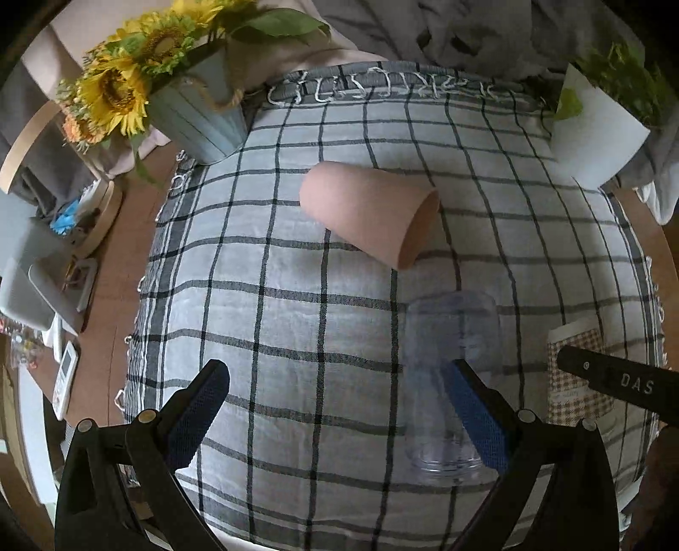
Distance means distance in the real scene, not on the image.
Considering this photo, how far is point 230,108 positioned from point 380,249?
11.26 inches

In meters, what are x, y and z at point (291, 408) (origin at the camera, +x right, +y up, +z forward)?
(-0.038, -0.101, 0.199)

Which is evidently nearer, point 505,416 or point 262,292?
point 505,416

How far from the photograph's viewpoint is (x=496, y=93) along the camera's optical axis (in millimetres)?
278

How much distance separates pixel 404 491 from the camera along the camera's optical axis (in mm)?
159

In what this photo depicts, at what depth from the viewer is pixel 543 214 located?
0.219 meters

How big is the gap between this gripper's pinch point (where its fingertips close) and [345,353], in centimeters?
8.1

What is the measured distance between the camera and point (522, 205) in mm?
227

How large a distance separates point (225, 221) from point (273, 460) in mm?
257

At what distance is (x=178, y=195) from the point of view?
32.0 cm

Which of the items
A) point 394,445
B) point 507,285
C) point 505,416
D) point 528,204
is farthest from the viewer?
point 528,204

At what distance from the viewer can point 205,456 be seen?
7.54 inches

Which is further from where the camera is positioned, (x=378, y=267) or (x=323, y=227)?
(x=323, y=227)

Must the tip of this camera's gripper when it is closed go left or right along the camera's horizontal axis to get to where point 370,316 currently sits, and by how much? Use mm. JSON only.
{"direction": "right", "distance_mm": 28}

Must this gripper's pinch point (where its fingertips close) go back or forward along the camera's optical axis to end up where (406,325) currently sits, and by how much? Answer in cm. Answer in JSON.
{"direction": "forward", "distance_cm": 7.6}

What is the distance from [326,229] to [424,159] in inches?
5.79

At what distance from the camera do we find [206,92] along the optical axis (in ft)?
0.708

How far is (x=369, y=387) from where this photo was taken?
0.644 feet

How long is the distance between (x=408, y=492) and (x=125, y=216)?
1.870ft

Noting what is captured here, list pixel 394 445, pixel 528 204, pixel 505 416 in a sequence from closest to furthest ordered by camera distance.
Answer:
pixel 505 416 → pixel 394 445 → pixel 528 204

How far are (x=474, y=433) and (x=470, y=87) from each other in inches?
18.06

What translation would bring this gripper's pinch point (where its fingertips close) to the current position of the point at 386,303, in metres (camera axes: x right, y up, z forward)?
(0.042, 0.022, 0.087)

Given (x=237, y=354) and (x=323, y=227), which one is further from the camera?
(x=323, y=227)

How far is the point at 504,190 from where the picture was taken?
0.237m

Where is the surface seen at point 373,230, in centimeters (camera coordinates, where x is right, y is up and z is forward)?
(2.6, 4.2, 18.3)

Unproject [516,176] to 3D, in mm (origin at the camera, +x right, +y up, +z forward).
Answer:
(220, 137, 241)

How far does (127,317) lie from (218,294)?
167mm
